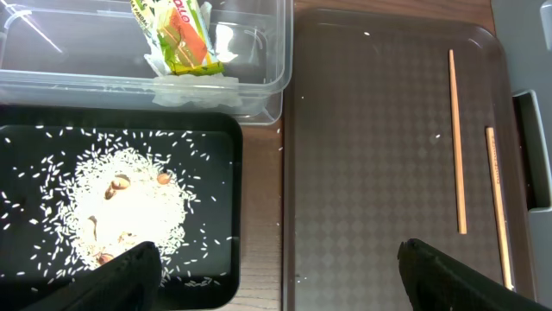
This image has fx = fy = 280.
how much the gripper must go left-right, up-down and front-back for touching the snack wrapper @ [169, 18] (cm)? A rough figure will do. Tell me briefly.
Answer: About 10 centimeters left, 7 centimeters up and 21 centimeters forward.
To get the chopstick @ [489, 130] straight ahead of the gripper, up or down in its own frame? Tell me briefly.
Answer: Go down.
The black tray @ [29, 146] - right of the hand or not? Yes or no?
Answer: No
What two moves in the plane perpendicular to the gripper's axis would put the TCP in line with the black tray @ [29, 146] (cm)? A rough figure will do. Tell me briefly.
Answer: It's 26 centimeters left and 5 centimeters down.
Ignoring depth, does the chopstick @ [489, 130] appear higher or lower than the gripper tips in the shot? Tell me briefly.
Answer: In the shot, the chopstick @ [489, 130] appears higher than the gripper tips.
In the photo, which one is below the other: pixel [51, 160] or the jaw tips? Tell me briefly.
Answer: In the photo, the jaw tips are below pixel [51, 160].
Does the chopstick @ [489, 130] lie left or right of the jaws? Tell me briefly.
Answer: Right, judging by the image.
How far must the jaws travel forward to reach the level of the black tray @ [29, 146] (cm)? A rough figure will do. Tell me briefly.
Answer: About 20 centimeters along the axis.
